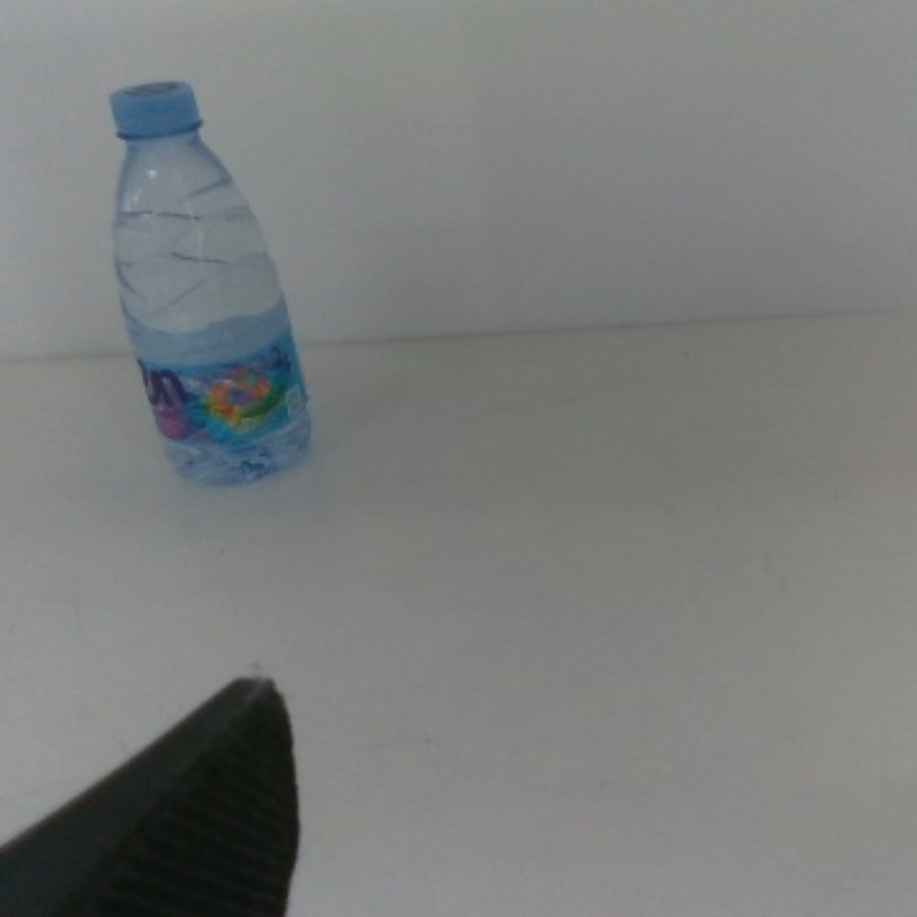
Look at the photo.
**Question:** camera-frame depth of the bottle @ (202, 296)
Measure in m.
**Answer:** In camera coordinates, the bottle @ (202, 296) has a depth of 0.476 metres.

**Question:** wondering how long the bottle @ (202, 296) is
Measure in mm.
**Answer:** Along its longest axis, the bottle @ (202, 296) measures 170 millimetres.

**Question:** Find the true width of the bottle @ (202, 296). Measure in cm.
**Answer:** From the image, the width of the bottle @ (202, 296) is estimated at 6.4 centimetres.

